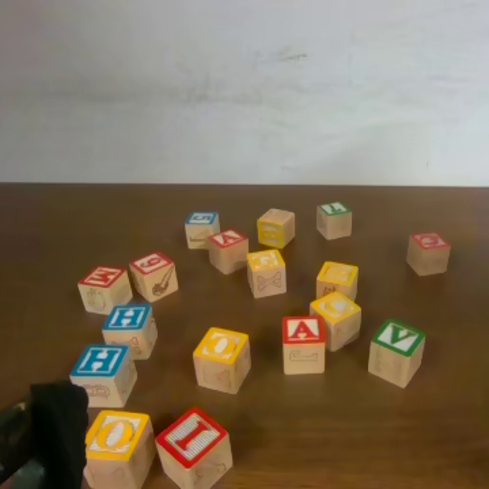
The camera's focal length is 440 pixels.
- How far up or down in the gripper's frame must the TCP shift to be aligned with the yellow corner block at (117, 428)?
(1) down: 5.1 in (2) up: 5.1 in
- (1) down: 5.1 in
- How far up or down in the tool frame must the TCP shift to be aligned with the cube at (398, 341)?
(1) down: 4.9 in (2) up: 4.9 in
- (1) down: 4.9 in
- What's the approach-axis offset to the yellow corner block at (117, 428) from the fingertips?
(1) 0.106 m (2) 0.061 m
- (1) 0.106 m
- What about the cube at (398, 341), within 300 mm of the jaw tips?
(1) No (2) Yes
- (2) Yes
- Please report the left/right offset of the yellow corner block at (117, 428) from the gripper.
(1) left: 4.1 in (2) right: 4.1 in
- (1) left: 4.1 in
